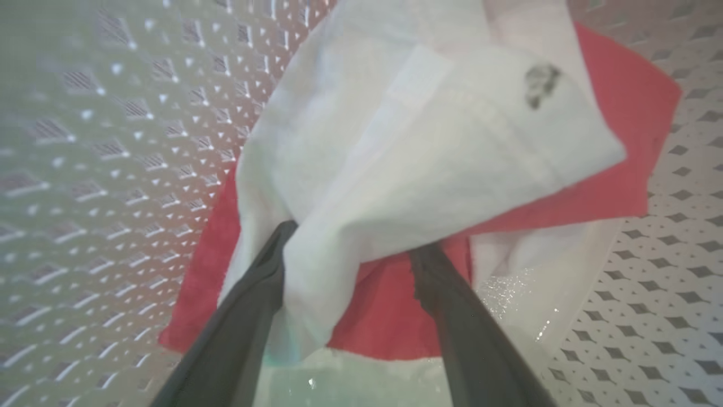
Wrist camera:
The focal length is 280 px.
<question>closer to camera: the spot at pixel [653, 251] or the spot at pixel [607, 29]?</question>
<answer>The spot at pixel [607, 29] is in front.</answer>
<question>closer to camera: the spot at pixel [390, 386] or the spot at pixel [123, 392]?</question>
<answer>The spot at pixel [123, 392] is in front.</answer>
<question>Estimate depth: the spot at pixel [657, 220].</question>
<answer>About 13.5 centimeters from the camera.</answer>
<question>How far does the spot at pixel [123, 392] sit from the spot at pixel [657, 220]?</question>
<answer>About 25.4 centimeters.</answer>
